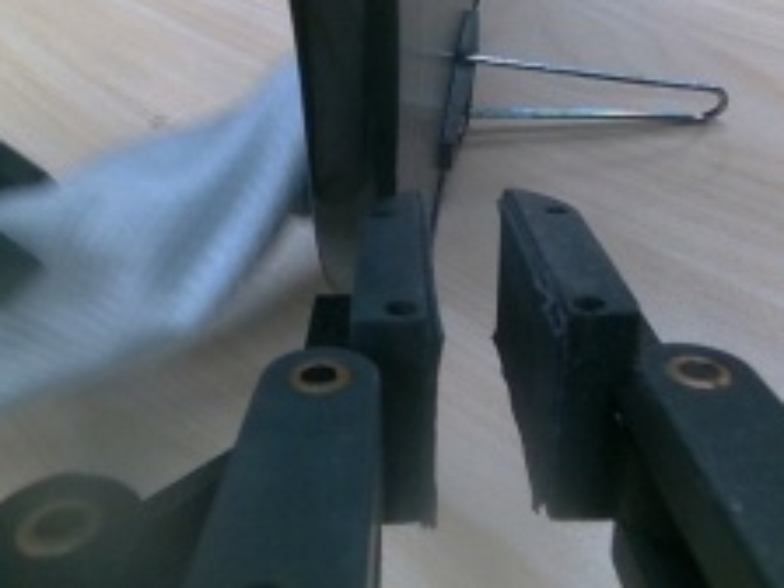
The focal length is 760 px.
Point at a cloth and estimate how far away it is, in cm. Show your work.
Position in the image: (152, 229)
Edges: (63, 178), (141, 354)
Size in the image = √((141 − 63)² + (354 − 178)²) = 193 px
Actual size ≈ 3.9 cm
Depth = focal length × actual size / size in the image = 760 × 3.9 / 193 = 15.4 cm
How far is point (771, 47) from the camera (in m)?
0.222
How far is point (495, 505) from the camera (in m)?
0.162
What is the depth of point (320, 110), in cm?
10.5
